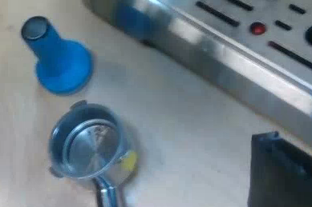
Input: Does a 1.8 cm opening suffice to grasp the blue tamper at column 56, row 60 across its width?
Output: no
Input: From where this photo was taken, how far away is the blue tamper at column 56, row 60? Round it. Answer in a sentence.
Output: The blue tamper at column 56, row 60 has a depth from the camera of 39 cm.
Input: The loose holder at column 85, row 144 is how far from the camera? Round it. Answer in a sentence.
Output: From where the picture was taken, the loose holder at column 85, row 144 is about 37 cm away.
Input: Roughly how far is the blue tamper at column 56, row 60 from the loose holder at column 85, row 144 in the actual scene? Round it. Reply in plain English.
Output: Straight-line distance, the blue tamper at column 56, row 60 to the loose holder at column 85, row 144: 7 cm.
